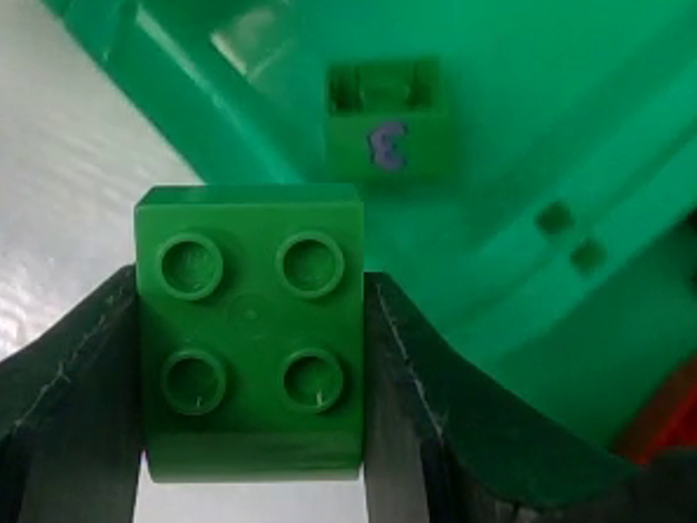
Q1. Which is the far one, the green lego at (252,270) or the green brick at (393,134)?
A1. The green brick.

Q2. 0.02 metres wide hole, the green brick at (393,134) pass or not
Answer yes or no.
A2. No.

